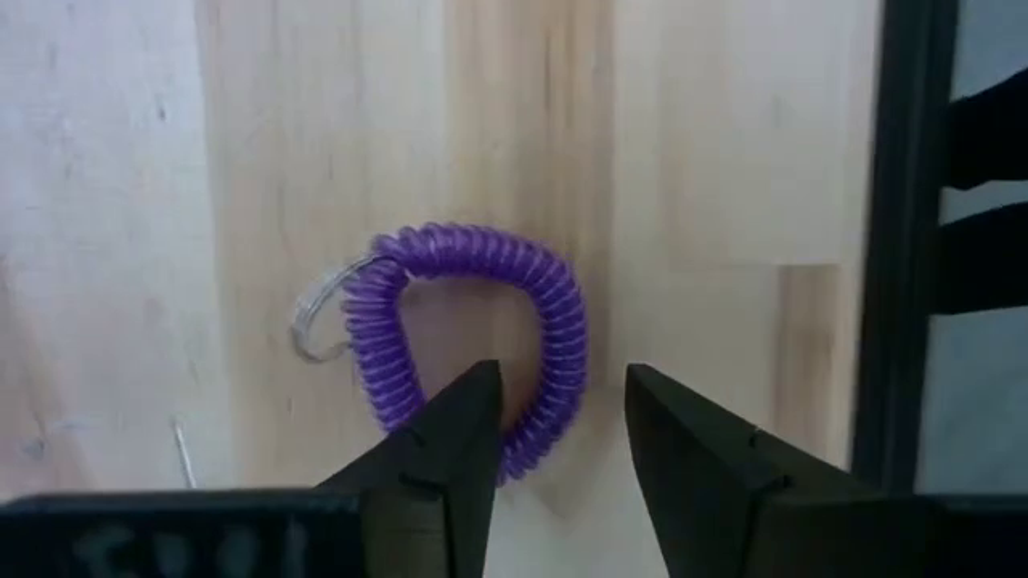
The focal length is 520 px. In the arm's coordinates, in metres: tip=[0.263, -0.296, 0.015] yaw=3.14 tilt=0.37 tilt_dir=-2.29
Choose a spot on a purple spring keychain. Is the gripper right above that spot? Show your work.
Purple spring keychain: at (553, 328)
Spot straight below the gripper: (566, 384)
Gap right in the picture ≈ -0.006 m
Gap up in the picture ≈ 0.013 m
Picture right, in the arm's axes = (cos(yaw), sin(yaw)) = (cos(3.14), sin(3.14)) = (-1.000, 0.002)
Picture up, in the arm's axes = (-sin(yaw), cos(yaw)) = (-0.002, -1.000)
Move = gap right * picture right + gap up * picture up = -0.006 * (-1.000, 0.002) + 0.013 * (-0.002, -1.000) = (0.006, -0.013) m
New position = tip + move = (0.263, -0.296) + (0.006, -0.013) = (0.269, -0.309) m
Length of the move = sqrt(0.006^2 + (-0.013)^2) = 0.014 m
Lined up (within 0.02 m)? 0.014 < 0.02, so yes
